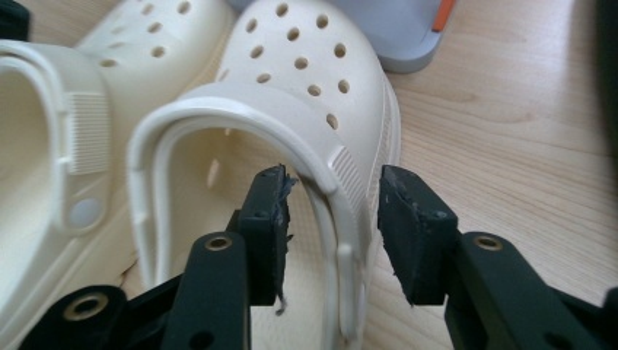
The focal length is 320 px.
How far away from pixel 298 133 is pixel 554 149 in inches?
6.78

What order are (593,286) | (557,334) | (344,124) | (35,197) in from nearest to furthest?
(557,334), (344,124), (593,286), (35,197)

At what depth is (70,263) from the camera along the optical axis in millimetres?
159

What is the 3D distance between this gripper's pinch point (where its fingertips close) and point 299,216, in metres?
0.079

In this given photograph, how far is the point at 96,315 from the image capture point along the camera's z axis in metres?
0.054

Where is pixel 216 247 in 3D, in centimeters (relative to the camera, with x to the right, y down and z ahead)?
(-2.0, 1.6, 7.0)

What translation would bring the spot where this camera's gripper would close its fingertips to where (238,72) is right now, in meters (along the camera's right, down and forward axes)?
(-0.042, -0.055, 0.037)

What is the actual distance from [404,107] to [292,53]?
9.4 centimetres

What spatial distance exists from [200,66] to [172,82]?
2.1 centimetres

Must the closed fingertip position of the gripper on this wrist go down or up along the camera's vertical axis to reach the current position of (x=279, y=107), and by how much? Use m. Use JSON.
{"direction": "up", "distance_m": 0.026}

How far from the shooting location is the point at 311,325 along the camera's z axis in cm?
16.7

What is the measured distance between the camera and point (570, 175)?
173 millimetres

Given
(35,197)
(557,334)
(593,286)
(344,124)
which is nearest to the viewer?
(557,334)

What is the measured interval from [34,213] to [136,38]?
12.0 centimetres

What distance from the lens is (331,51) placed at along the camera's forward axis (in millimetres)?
151

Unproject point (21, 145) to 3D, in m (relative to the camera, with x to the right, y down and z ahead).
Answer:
(-0.160, -0.016, 0.175)

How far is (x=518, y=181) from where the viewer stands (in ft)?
0.580

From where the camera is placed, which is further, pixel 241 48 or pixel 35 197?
pixel 35 197

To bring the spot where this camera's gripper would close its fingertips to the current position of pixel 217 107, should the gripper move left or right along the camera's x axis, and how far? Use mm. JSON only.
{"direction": "left", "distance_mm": 34}

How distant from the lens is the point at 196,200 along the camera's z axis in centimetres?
17.2

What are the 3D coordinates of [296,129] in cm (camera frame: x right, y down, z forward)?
(-0.3, -1.2, 8.7)

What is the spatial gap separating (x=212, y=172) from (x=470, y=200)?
0.149 m

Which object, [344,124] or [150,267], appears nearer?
[344,124]

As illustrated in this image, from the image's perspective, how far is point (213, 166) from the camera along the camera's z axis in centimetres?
18.9

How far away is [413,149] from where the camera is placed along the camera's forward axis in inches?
7.73

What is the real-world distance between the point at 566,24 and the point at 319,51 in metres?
0.186

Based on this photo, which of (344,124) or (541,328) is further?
(344,124)
